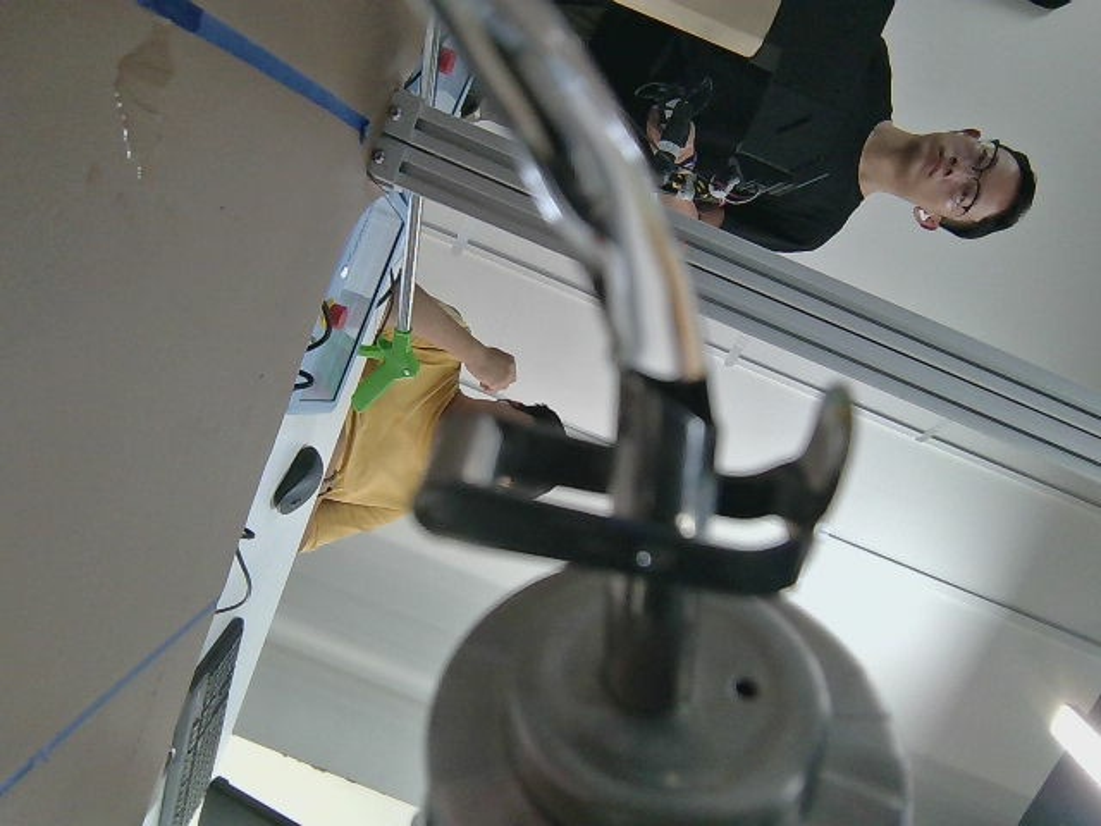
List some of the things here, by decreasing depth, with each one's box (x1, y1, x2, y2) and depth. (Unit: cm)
black computer mouse: [272, 446, 323, 515]; 114.3 cm
green plastic clamp: [353, 330, 420, 413]; 108.9 cm
aluminum extrusion beam: [368, 93, 1101, 482]; 58.0 cm

